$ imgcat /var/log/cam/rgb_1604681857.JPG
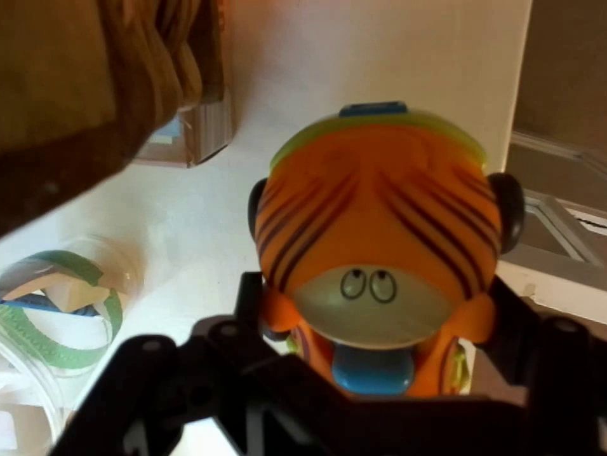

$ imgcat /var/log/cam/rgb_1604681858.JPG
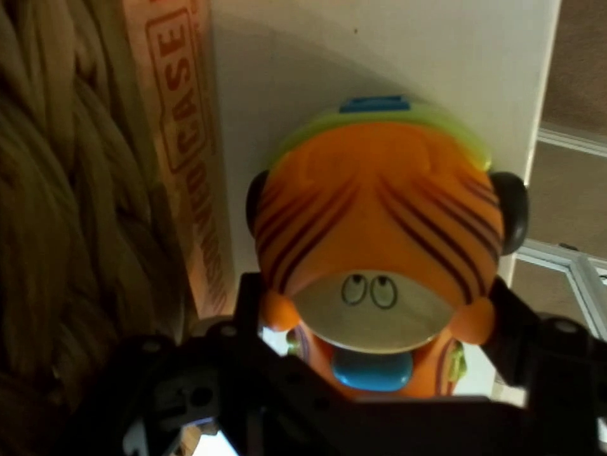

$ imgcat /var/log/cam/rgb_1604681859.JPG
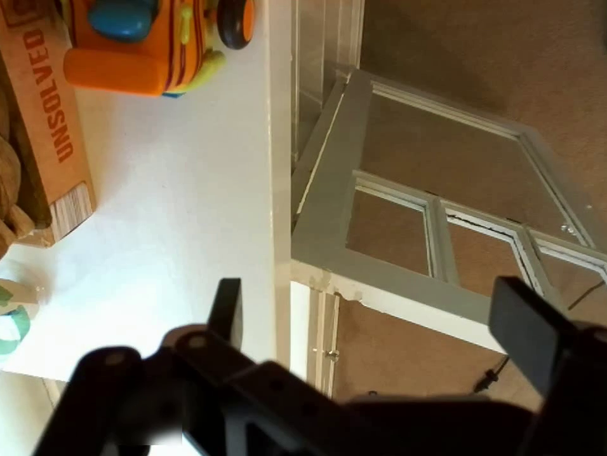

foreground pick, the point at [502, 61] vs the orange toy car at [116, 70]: orange toy car at [116, 70]
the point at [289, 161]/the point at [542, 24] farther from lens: point at [542, 24]
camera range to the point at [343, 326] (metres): 1.753
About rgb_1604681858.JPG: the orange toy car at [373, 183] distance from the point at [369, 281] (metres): 0.028
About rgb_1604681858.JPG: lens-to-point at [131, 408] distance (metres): 0.089
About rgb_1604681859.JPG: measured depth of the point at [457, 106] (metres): 1.190
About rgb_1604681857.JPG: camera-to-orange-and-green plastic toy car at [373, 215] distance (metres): 0.134
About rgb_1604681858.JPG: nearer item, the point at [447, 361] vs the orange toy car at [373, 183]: orange toy car at [373, 183]
